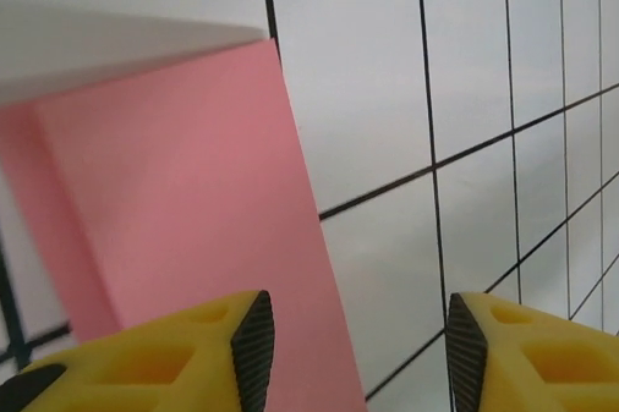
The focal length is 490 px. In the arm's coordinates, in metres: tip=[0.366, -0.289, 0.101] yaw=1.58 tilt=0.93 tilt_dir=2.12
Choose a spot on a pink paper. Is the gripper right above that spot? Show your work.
Pink paper: at (107, 190)
Spot straight below the gripper: (148, 238)
Gap right in the picture ≈ -0.017 m
Gap up in the picture ≈ 0.019 m
Picture right, in the arm's axes = (cos(yaw), sin(yaw)) = (cos(1.58), sin(1.58)) = (-0.009, 1.000)
Picture up, in the arm's axes = (-sin(yaw), cos(yaw)) = (-1.000, -0.009)
Move = gap right · picture right + gap up · picture up = -0.017 · (-0.009, 1.000) + 0.019 · (-1.000, -0.009) = (-0.019, -0.017) m
Goal = tip + move = (0.366, -0.289) + (-0.019, -0.017) = (0.347, -0.306) m
Distance to move = √((-0.019)² + (-0.017)²) = 0.025 m
Lined up (within 0.02 m)? 0.025 ≥ 0.02, so no
